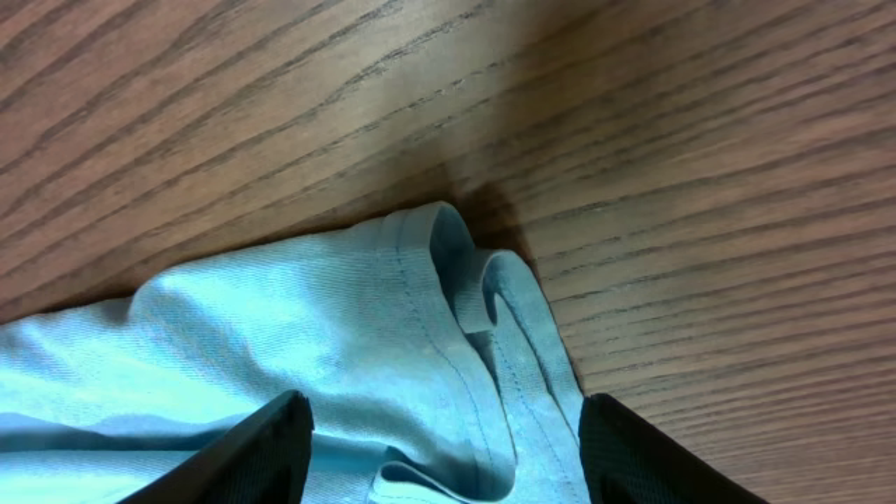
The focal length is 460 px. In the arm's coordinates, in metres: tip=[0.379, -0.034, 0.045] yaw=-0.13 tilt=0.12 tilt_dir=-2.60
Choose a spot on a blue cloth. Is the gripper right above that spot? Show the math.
Blue cloth: at (374, 315)
Going straight down, the gripper lands at: (453, 333)
Gap right in the picture ≈ -0.021 m
Gap up in the picture ≈ 0.002 m
Picture right, in the arm's axes = (cos(yaw), sin(yaw)) = (cos(-0.13), sin(-0.13)) = (0.992, -0.130)
Picture up, in the arm's axes = (-sin(yaw), cos(yaw)) = (0.130, 0.992)
Move = gap right × picture right + gap up × picture up = -0.021 × (0.992, -0.130) + 0.002 × (0.130, 0.992) = (-0.021, 0.005) m
New position = tip + move = (0.379, -0.034) + (-0.021, 0.005) = (0.358, -0.029) m
Distance to move = √((-0.021)² + 0.005²) = 0.022 m
Lined up (within 0.02 m)? 0.022 ≥ 0.02, so no
